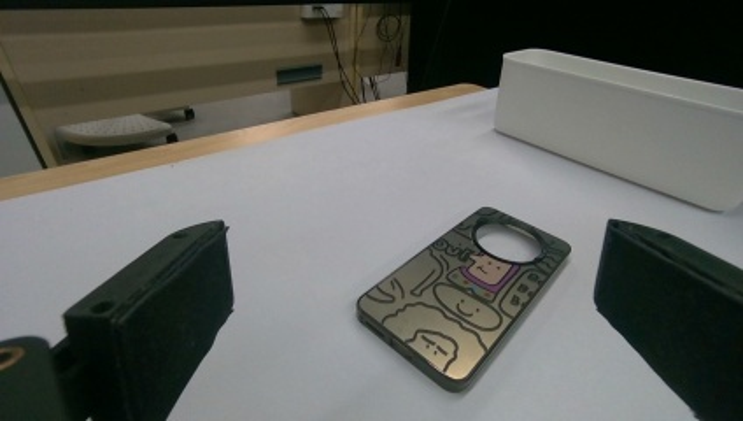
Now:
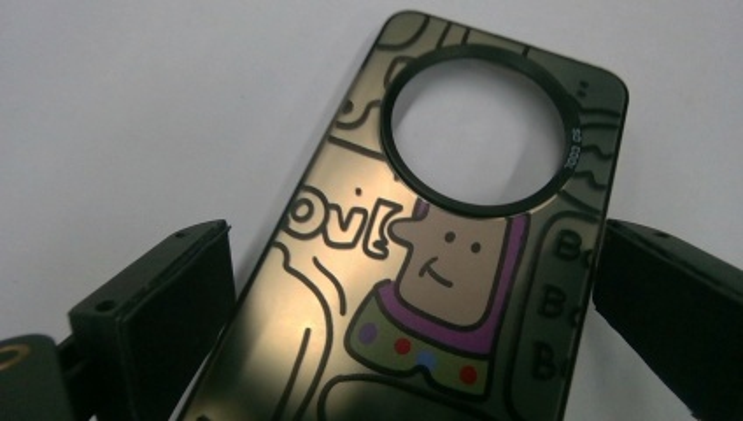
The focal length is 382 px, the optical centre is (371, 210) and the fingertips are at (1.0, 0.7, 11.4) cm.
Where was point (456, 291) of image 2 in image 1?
[488, 275]
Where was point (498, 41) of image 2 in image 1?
[522, 222]
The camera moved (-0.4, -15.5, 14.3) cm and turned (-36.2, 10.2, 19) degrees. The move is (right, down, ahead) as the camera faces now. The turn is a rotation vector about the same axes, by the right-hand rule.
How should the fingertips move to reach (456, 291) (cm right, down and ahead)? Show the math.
Match in image 1: (488, 275)
Lens distortion: small
Corrected for the turn = (488, 275) rotated by (36.2, -10.2, -19) degrees = (398, -10)
Shift in y = -10 − 291 = -301 px
Pixels from centre = -10 − 210 = -220 px
Depth = (focal length × move down − pixels from centre × move ahead) / shift = (382 × (-15.5) − (-220) × 14.3) / (-301) = (-5921 − (-3146)) / (-301) = -2775 / (-301) = 9.2 cm
Right of the camera = (x − centre x) × depth / focal length = (456 − 371) × 9.2 / 382 = 2.0 cm
Down from the camera = (y − centre y) × depth / focal length = (291 − 210) × 9.2 / 382 = 2.0 cm
From the fingertips = (right, down, depth) − fingertips = (2.0, 2.0, 9.2) − (1.0, 0.7, 11.4) = (1.0, 1.3, -2.2) cm
Would closing now pinch that exact spot? yes
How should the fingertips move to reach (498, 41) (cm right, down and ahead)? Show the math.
Match in image 1: (522, 222)
Lens distortion: small
Corrected for the turn = (522, 222) rotated by (36.2, -10.2, -19) degrees = (423, -93)
Shift in y = -93 − 41 = -134 px
Pixels from centre = -93 − 210 = -303 px
Depth = (focal length × move down − pixels from centre × move ahead) / shift = (382 × (-15.5) − (-303) × 14.3) / (-134) = (-5921 − (-4332.9)) / (-134) = -1588.1 / (-134) = 11.9 cm
Right of the camera = (x − centre x) × depth / focal length = (498 − 371) × 11.9 / 382 = 4.0 cm
Down from the camera = (y − centre y) × depth / focal length = (41 − 210) × 11.9 / 382 = -5.3 cm
From the fingertips = (right, down, depth) − fingertips = (4.0, -5.3, 11.9) − (1.0, 0.7, 11.4) = (3.0, -6.0, 0.5) cm
Would closing now pinch that exact spot? no
